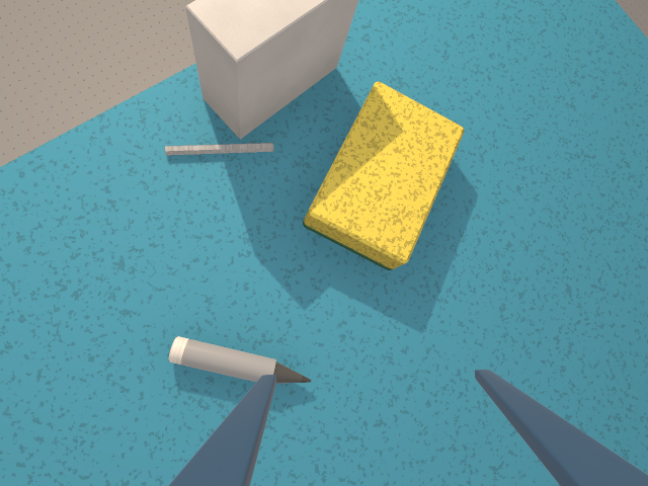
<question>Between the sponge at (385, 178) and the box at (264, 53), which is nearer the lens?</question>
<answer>box</answer>
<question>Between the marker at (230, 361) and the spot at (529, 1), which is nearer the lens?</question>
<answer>marker at (230, 361)</answer>
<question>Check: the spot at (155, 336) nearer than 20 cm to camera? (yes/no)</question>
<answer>No</answer>
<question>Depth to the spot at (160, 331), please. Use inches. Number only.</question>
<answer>10.6</answer>
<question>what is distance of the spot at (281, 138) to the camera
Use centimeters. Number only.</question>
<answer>31.0</answer>
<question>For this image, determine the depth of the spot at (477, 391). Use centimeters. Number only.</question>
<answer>29.5</answer>
